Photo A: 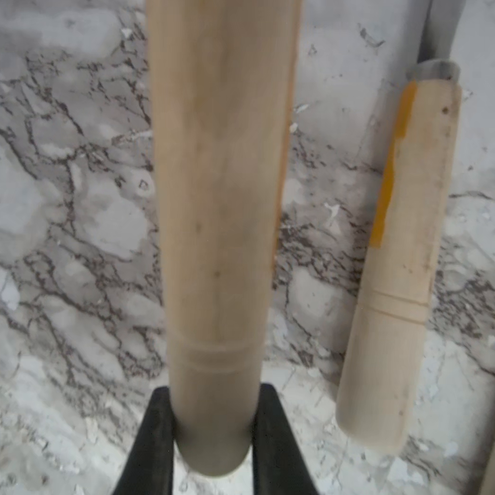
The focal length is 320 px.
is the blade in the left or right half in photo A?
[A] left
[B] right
[B] right
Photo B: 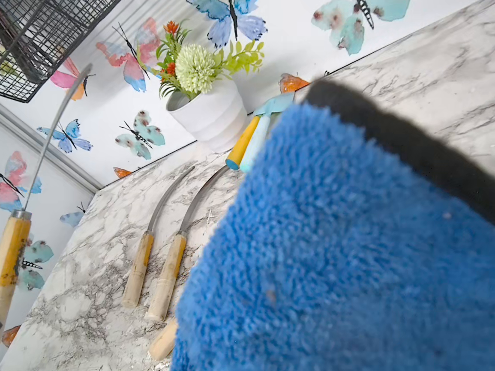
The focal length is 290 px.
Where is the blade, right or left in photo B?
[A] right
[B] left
[B] left
